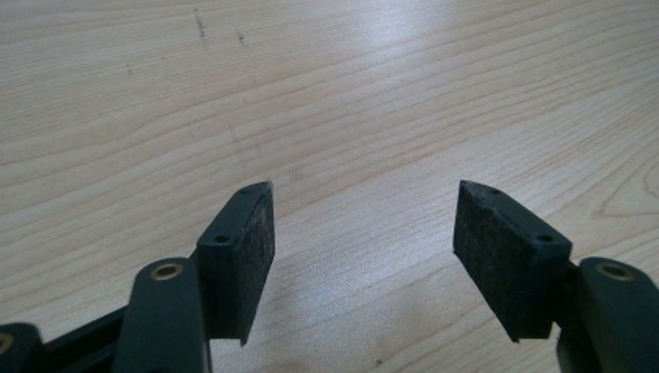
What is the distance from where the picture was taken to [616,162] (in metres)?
0.160

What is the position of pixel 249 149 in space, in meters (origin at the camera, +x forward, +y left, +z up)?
(0.158, 0.038, 0.017)

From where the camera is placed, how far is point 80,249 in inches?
5.22

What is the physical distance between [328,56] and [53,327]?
17.3cm

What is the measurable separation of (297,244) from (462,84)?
0.125m

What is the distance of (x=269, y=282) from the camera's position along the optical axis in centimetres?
12.8

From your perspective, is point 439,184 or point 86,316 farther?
point 439,184

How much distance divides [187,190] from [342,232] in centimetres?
7.0

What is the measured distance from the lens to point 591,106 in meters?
0.177

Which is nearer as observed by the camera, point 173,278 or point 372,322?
point 173,278

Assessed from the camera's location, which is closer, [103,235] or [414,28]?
[103,235]

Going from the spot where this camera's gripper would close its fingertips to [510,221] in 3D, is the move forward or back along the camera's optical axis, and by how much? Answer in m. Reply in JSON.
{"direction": "back", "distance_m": 0.037}

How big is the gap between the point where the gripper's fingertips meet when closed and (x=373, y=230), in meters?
0.030

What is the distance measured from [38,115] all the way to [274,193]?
0.127m

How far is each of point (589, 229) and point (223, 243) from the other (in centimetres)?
15.1

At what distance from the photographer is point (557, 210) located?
0.480ft

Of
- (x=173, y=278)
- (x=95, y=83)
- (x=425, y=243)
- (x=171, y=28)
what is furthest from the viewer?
(x=171, y=28)

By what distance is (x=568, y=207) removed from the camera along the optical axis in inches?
5.80

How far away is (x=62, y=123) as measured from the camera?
0.163 meters

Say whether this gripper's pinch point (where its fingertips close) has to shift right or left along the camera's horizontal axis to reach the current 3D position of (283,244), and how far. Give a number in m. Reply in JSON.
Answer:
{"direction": "left", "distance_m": 0.028}

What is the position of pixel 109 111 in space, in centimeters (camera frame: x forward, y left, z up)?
(16.8, 11.0, 3.8)

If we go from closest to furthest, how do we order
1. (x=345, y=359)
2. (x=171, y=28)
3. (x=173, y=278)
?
1. (x=173, y=278)
2. (x=345, y=359)
3. (x=171, y=28)

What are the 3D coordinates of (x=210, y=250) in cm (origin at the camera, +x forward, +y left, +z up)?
(6.8, 2.4, -1.3)

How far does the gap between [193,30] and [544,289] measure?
21.5 centimetres

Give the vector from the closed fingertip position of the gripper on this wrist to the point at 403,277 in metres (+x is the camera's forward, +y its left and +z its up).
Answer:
(0.017, -0.019, -0.028)

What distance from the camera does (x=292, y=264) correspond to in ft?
0.432

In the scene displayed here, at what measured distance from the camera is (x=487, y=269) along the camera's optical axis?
0.085m
